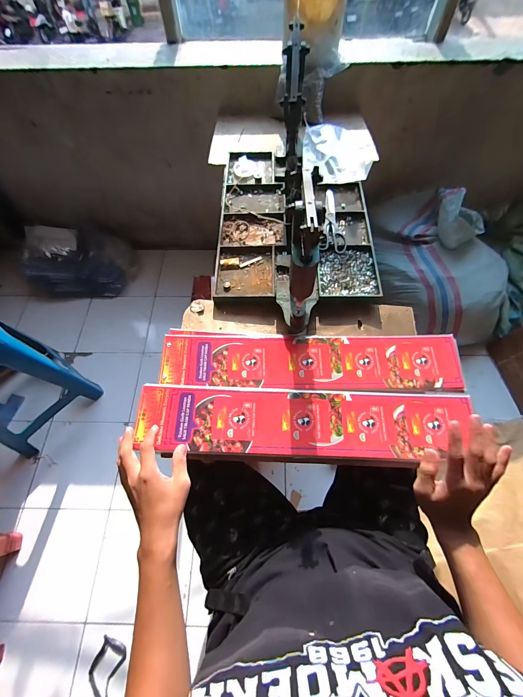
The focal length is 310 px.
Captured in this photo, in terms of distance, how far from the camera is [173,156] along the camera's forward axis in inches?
50.57

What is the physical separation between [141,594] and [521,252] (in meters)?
1.81

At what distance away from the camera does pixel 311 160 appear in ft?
2.75

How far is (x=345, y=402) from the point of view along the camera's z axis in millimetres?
549

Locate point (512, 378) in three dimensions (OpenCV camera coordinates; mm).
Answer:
(1073, 128, 1327)

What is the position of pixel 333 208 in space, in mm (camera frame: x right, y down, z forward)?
(180, -349, 773)

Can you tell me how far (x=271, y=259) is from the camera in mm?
715

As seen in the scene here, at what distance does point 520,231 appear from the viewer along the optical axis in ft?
4.72

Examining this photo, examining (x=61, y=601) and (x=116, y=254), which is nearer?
(x=61, y=601)

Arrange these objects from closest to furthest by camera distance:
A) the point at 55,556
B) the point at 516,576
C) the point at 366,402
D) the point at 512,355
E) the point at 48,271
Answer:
the point at 366,402, the point at 516,576, the point at 55,556, the point at 512,355, the point at 48,271

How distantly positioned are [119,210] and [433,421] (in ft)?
5.45

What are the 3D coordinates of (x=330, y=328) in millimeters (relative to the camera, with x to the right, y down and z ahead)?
(146, -42, 651)

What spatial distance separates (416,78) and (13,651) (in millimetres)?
2373

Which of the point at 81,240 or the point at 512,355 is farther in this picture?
the point at 81,240

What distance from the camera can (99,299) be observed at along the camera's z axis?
5.399ft

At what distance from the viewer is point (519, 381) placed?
131.4 cm

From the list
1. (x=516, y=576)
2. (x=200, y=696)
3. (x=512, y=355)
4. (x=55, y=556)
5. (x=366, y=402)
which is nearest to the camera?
(x=200, y=696)

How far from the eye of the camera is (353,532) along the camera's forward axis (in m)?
0.52

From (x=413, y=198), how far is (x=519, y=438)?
1.06 meters

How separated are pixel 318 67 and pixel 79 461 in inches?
65.85

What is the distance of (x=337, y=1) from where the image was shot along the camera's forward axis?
0.91m

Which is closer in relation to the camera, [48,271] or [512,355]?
[512,355]

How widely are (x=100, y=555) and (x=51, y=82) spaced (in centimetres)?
174.9
